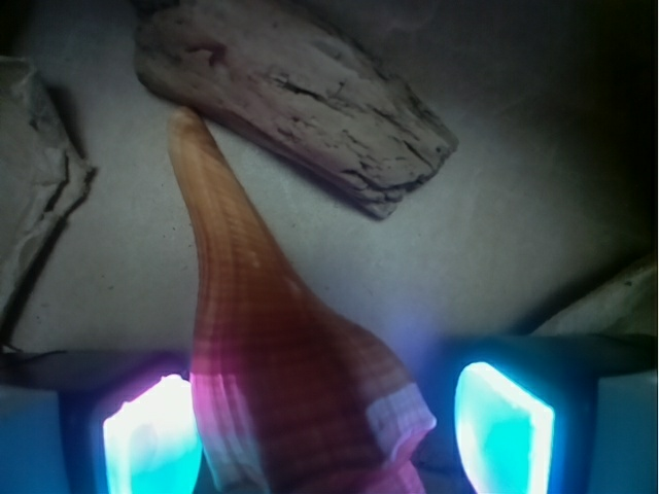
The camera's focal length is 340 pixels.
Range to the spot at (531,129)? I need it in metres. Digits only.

0.070

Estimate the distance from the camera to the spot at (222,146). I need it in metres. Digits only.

0.064

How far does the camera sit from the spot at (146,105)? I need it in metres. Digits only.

0.062

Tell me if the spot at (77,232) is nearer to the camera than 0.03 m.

No.

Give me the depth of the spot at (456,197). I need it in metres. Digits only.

0.070

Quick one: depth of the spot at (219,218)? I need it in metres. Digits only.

0.062

